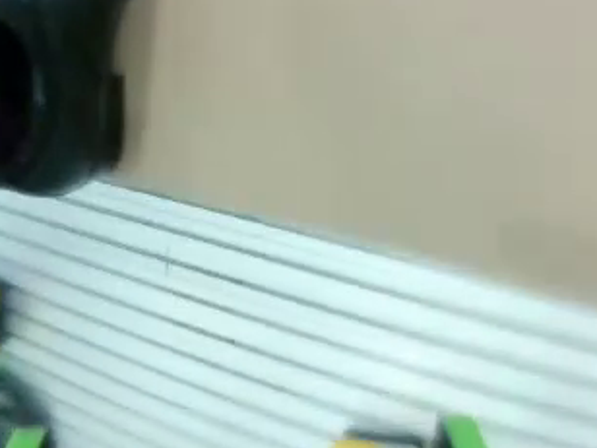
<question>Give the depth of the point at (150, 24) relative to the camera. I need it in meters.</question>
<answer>0.437 meters</answer>
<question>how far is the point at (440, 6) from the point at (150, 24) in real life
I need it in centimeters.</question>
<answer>18.8 centimeters</answer>
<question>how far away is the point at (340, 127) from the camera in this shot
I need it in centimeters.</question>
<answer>40.2 centimeters</answer>
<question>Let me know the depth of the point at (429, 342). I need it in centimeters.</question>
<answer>55.8 centimeters</answer>
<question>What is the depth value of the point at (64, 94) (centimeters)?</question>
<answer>38.8 centimeters</answer>
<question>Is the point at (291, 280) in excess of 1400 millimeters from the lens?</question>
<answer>no</answer>
